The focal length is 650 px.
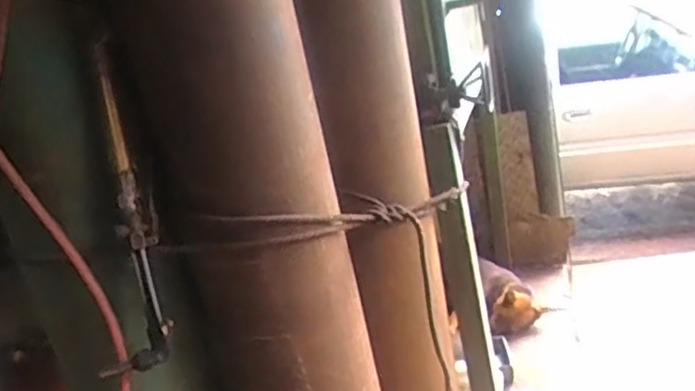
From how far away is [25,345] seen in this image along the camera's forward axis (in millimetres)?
1235

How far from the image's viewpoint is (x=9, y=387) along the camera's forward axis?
50.03 inches

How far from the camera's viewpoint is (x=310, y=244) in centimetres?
85.4

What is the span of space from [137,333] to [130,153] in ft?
0.777

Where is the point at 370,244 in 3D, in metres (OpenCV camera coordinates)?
(0.034, 0.074, 0.976)

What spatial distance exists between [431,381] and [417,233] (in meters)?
0.310

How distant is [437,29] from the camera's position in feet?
4.015

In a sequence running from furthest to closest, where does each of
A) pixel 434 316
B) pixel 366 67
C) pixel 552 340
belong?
pixel 552 340 > pixel 434 316 > pixel 366 67

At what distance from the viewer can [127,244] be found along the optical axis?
2.724ft

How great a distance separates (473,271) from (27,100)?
0.822m

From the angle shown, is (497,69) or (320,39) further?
(497,69)

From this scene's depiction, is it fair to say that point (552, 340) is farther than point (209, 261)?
Yes

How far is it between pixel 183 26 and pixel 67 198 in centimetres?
26.0

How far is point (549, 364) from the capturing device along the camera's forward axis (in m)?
1.867

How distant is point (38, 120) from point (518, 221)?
1923mm

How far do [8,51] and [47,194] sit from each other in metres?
0.174

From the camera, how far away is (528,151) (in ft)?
7.007

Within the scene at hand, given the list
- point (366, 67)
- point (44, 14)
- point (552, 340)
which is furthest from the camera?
point (552, 340)

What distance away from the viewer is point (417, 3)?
1199 mm

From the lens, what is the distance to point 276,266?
844 mm

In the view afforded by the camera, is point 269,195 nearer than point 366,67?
Yes

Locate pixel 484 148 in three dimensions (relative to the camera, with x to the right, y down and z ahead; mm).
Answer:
(442, -151, 2106)

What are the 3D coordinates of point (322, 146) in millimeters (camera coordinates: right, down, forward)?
(-34, -66, 889)
